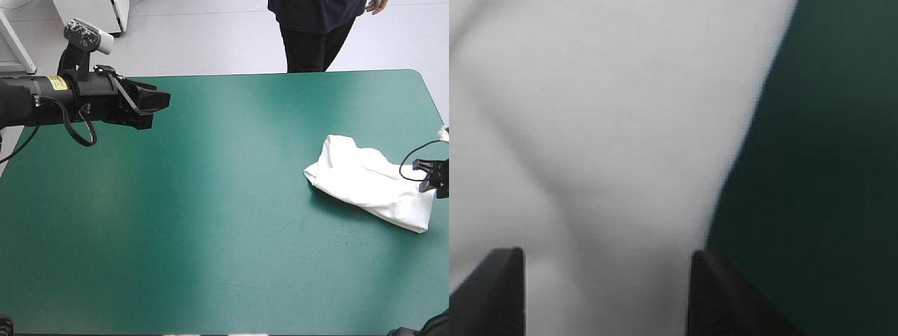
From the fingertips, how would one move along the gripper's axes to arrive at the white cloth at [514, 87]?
Move the gripper 2.5 centimetres left, 2.6 centimetres up and 5.8 centimetres forward.

